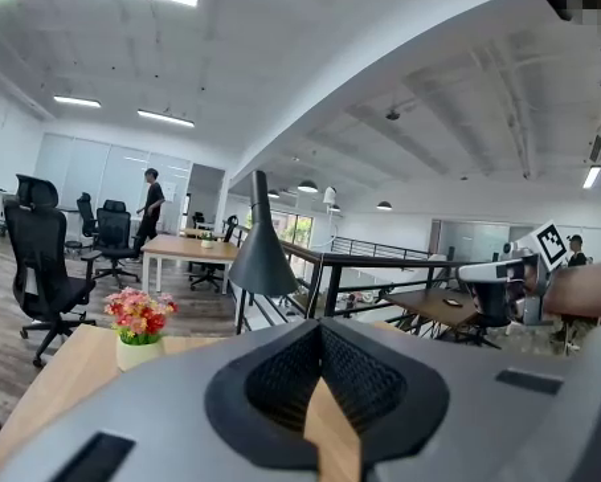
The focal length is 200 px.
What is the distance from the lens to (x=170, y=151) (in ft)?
13.91

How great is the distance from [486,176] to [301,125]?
5844mm

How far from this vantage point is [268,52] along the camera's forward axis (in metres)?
2.23

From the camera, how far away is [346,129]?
4.07 meters

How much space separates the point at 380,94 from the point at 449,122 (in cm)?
144.4

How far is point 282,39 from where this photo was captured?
1940 millimetres

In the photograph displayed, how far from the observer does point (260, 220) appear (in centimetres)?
43.3

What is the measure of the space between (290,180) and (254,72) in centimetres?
460.2

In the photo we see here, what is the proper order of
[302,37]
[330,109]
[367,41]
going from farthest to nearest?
[302,37] > [330,109] > [367,41]

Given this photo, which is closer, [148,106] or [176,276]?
[176,276]

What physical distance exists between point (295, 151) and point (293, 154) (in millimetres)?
245

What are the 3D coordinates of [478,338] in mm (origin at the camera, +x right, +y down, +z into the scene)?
(2151, 1278, 1834)

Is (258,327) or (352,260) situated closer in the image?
(352,260)

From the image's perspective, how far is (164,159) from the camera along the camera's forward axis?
4.23 m

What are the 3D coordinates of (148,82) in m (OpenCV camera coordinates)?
(-3.422, -3.330, 3.009)

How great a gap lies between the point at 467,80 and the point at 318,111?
2.46m

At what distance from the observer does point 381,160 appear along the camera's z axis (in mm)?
5285

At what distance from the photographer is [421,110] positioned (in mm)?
2790

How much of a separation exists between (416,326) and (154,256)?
279.6cm

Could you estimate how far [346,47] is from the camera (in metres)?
1.16

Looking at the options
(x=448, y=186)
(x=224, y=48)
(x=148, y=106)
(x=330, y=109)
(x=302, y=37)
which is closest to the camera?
(x=330, y=109)

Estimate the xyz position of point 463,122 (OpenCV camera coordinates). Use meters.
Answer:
(2.998, -2.122, 2.589)

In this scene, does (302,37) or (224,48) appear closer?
(302,37)
